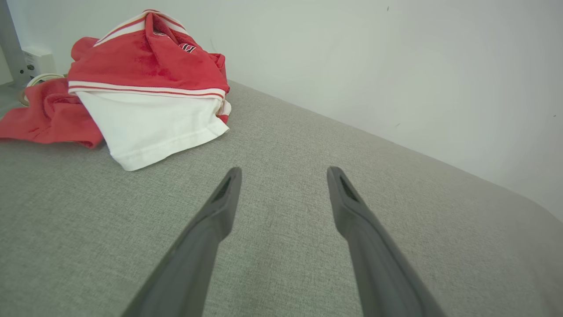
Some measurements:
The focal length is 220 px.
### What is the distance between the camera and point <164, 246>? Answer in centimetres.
approximately 16.1 centimetres

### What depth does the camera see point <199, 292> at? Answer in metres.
approximately 0.065 metres

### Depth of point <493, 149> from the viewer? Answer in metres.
approximately 0.589 metres

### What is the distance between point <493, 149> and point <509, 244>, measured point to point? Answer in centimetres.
approximately 45.2 centimetres

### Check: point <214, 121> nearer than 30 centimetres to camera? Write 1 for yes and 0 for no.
1

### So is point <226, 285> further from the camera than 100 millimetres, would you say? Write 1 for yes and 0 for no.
1

